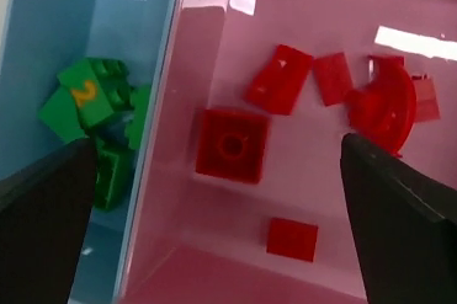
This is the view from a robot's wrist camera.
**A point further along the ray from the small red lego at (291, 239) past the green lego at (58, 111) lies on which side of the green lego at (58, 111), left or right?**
left

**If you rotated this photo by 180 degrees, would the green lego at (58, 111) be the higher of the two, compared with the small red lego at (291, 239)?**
no

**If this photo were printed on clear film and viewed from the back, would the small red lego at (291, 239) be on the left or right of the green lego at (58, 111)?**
left

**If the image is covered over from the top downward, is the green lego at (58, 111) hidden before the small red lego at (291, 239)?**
yes

